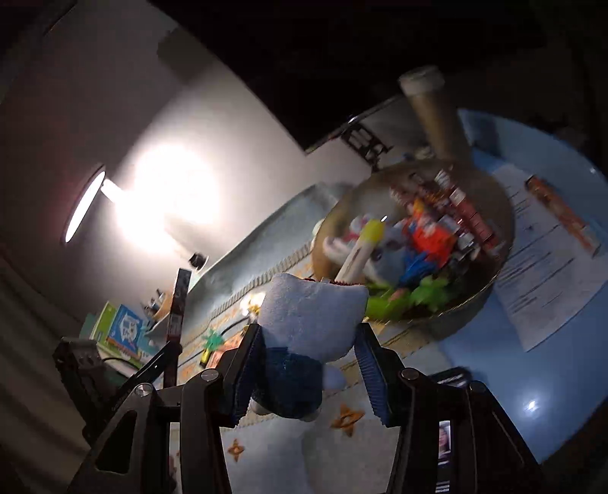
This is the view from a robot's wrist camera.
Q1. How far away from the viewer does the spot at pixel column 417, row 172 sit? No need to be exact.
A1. 31 centimeters

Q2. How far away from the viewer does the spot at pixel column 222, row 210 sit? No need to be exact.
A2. 51 centimeters

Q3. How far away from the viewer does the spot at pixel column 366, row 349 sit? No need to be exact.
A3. 10 centimeters

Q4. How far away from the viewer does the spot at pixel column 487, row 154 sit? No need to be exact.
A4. 31 centimeters

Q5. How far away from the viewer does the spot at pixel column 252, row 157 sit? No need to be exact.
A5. 45 centimeters

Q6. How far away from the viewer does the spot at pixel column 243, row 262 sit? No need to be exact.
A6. 52 centimeters

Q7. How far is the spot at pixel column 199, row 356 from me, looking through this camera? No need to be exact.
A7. 50 centimeters

